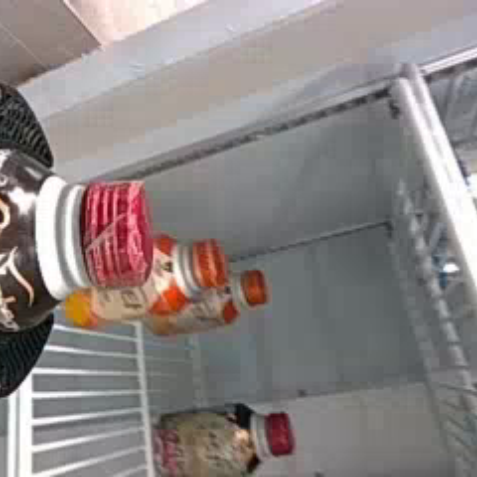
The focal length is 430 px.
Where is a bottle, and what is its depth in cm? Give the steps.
Location: (211, 442)
Opposite edges: (154, 440), (293, 440)
Apparent size = 293 - 154 = 139 px
Physical size ≈ 13.0 cm
Depth = focal length · physical size / apparent size = 430 · 13.0 / 139 = 40.2 cm
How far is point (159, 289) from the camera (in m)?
0.314
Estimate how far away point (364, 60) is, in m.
0.266
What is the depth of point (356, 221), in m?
0.521
